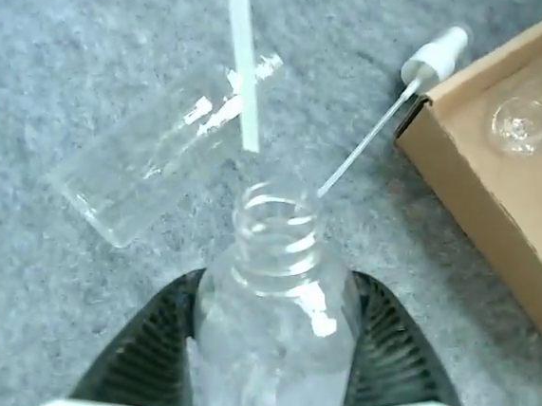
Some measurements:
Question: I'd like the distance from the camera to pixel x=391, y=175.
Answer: Around 21.4 cm.

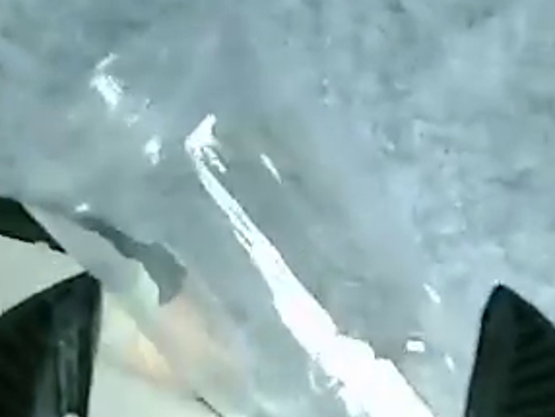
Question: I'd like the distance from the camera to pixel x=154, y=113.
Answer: Around 14.1 cm.

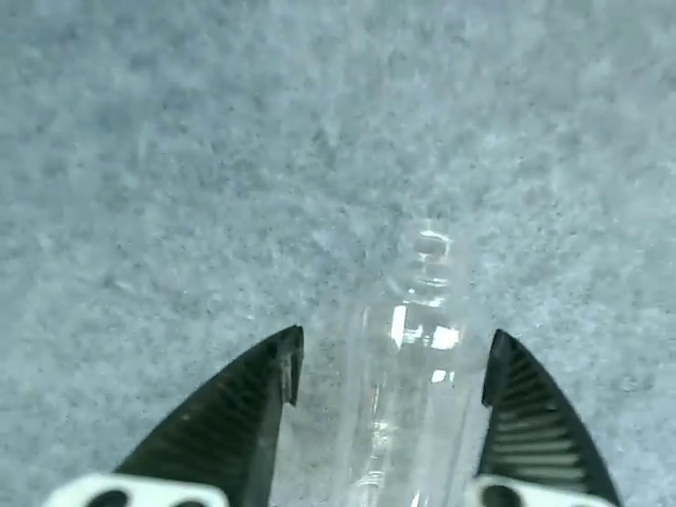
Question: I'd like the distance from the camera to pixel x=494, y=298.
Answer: Around 15.4 cm.

